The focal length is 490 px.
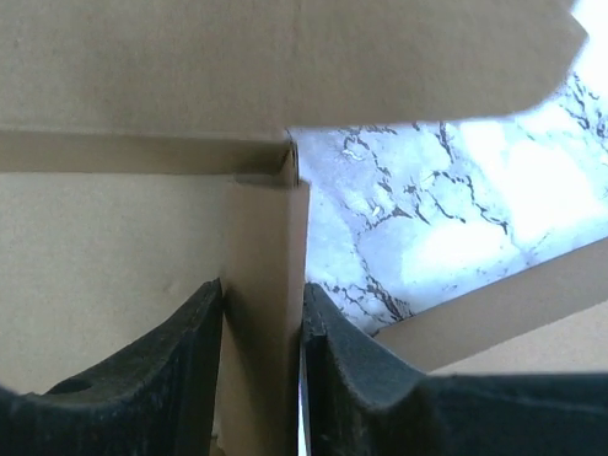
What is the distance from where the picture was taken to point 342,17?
13.6cm

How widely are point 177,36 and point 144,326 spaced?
9.3 centimetres

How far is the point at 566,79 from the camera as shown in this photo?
6.16 inches

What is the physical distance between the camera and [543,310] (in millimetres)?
158

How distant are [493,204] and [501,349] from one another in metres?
0.05

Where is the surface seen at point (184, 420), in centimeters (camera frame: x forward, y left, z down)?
(8.7, 2.2, 3.5)

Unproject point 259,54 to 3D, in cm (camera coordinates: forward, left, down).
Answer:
(13.2, 1.2, -4.7)

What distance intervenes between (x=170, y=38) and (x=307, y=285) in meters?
0.08

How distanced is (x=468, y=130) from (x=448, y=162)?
0.038 ft

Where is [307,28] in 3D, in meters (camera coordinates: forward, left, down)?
(0.134, -0.001, -0.055)

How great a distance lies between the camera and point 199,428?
102mm

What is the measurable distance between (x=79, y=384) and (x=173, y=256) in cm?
8.5

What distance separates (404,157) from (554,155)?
5.2cm

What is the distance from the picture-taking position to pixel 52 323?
0.15 metres

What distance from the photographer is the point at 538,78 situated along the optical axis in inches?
6.04

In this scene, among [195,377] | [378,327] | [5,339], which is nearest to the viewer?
[195,377]

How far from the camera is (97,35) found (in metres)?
0.12

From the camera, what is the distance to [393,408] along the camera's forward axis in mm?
44

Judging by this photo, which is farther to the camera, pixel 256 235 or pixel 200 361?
pixel 256 235

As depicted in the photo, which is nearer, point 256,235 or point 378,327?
point 256,235

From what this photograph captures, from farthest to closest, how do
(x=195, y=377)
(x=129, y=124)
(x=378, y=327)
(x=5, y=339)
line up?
(x=378, y=327) > (x=5, y=339) > (x=129, y=124) > (x=195, y=377)

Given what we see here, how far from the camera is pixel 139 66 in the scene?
126 millimetres

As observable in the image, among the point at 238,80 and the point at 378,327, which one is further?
the point at 378,327
